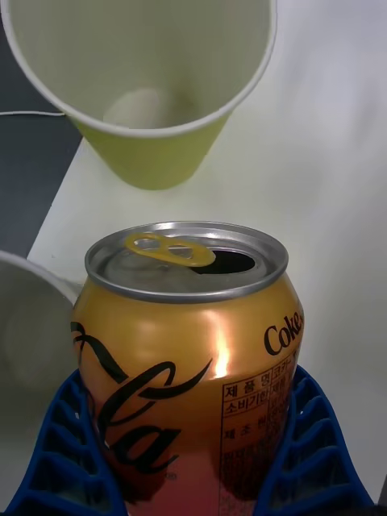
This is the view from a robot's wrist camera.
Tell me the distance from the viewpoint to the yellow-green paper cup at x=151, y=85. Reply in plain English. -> The camera is 0.463 metres from the yellow-green paper cup at x=151, y=85.
